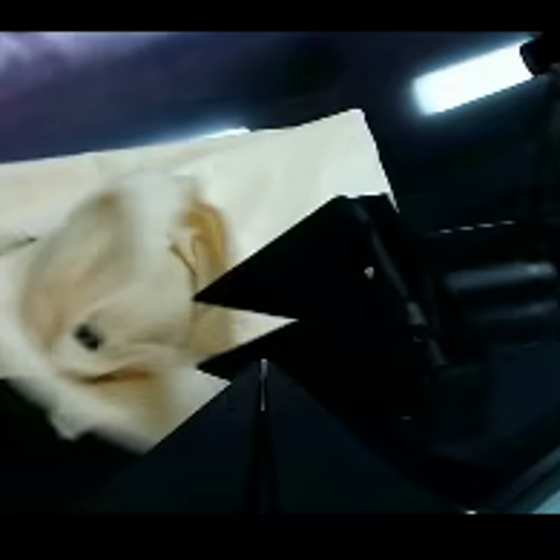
Q: How far away does point column 354, row 116 sit from the point where this was shot?
Options: 27.2 cm | 56.8 cm
A: 56.8 cm
Q: between point column 122, row 317 and point column 552, row 466 which is further from camera
Options: point column 122, row 317 | point column 552, row 466
A: point column 552, row 466
Q: Please tell me the depth of point column 211, row 159 as seen from the camera.
Options: 29.8 cm | 85.2 cm | 17.6 cm | 50.4 cm
A: 50.4 cm
Q: Looking at this photo, is point column 294, row 170 or point column 541, row 455 farther from where the picture was taken?
Options: point column 541, row 455 | point column 294, row 170
A: point column 541, row 455
